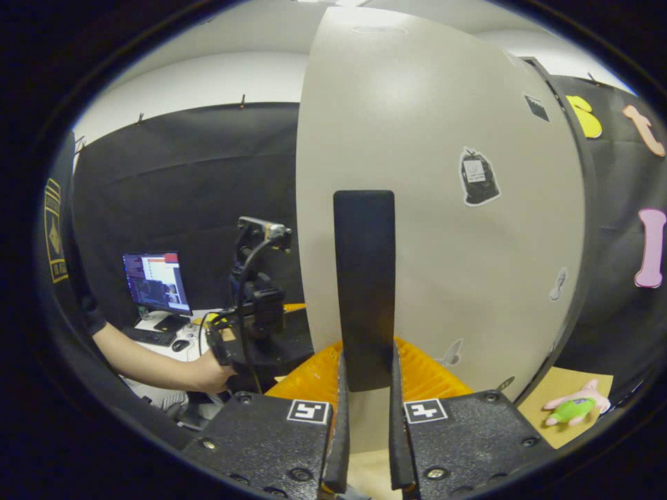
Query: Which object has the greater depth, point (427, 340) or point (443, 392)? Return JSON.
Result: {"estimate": "point (427, 340)"}
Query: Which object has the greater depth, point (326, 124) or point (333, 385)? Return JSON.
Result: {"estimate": "point (326, 124)"}
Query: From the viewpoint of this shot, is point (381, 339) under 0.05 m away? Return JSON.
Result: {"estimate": false}
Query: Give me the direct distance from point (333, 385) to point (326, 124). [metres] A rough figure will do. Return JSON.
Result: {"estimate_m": 0.17}
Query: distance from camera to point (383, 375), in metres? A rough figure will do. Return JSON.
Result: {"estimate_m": 0.12}
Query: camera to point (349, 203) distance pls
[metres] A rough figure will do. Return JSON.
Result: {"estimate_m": 0.11}
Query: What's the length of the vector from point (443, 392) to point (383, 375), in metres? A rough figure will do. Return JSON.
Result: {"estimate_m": 0.06}
